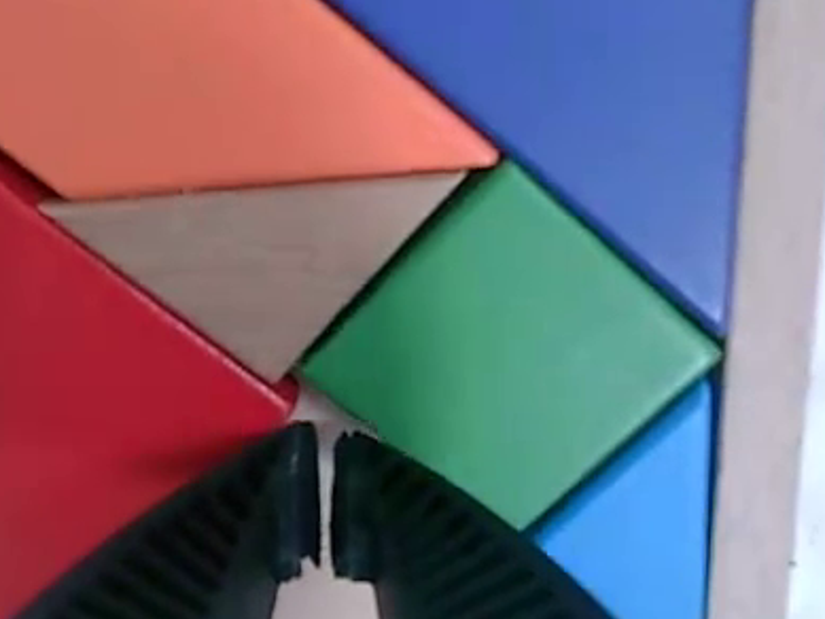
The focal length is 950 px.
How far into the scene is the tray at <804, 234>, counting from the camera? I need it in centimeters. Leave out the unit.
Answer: 10.6
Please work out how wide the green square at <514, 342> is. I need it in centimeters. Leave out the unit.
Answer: 3.5
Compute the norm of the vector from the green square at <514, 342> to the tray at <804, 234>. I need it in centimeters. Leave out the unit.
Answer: 3.4
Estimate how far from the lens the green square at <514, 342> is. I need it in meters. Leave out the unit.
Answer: 0.111
